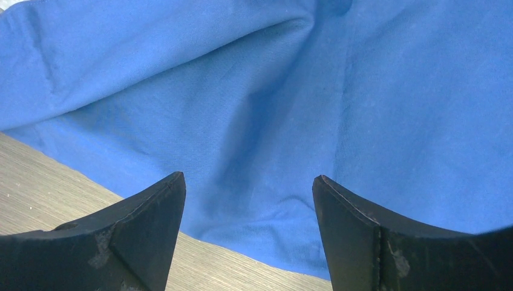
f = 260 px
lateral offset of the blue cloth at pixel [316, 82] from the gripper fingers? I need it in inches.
My estimate is 2.6 in right.

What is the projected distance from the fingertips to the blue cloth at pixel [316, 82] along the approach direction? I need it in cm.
Still 13.4 cm.

